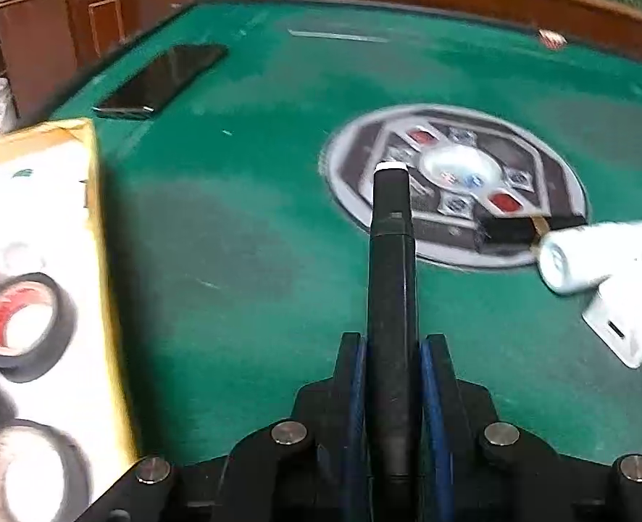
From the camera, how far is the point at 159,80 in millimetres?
389

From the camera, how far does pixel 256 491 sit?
0.066 m

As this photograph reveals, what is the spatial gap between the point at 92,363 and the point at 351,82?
1.086 feet

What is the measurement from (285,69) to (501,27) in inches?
14.02

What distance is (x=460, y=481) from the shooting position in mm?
68

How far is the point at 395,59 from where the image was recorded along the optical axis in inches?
17.30

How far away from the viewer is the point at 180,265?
24.1cm

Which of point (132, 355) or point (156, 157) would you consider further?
point (156, 157)

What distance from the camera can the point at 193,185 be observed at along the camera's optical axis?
0.949 feet

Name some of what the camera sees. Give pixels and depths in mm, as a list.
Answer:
- round control panel [455, 184]: 287 mm
- black phone [161, 79]: 390 mm
- white cylinder [596, 254]: 201 mm
- white adapter [636, 322]: 179 mm
- green table [223, 238]: 254 mm

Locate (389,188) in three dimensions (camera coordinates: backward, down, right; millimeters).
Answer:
(-157, -26, 24)

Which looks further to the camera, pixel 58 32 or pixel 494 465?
pixel 58 32

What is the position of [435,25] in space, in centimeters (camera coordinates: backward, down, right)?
(-53.8, -32.7, 15.1)

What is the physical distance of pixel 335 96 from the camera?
1.237ft

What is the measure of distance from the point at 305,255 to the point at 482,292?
0.322ft

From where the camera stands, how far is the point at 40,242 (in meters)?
0.214

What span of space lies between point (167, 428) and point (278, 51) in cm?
40.7

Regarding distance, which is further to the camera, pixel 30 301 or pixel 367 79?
pixel 367 79
